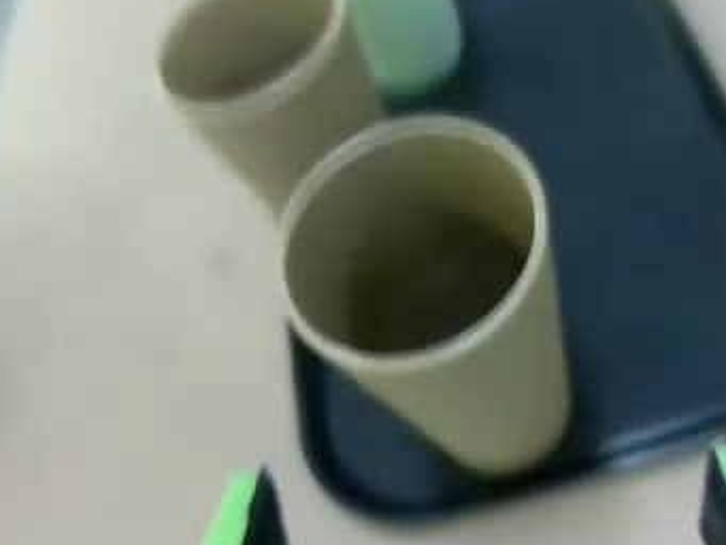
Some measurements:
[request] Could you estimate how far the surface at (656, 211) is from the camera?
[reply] The surface at (656, 211) sits about 38.7 centimetres away.
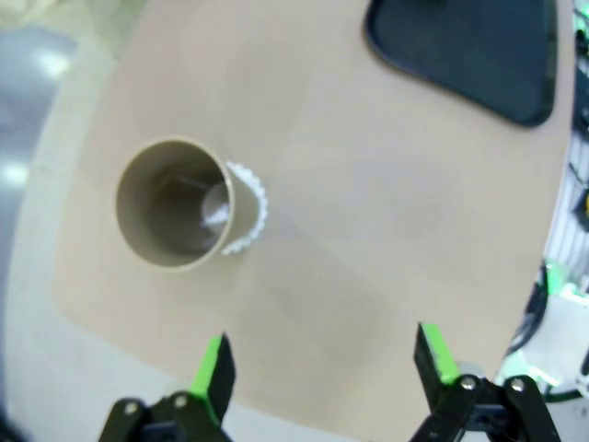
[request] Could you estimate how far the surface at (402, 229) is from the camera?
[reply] The surface at (402, 229) sits about 35.0 centimetres away.
